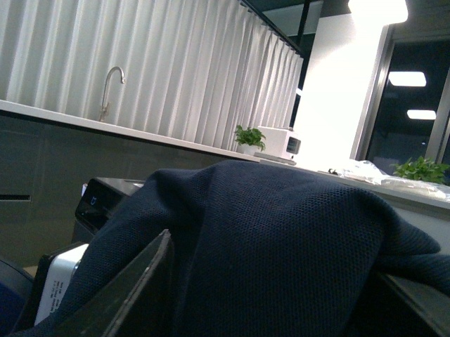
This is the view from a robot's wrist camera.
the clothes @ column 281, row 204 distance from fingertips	2.5 centimetres
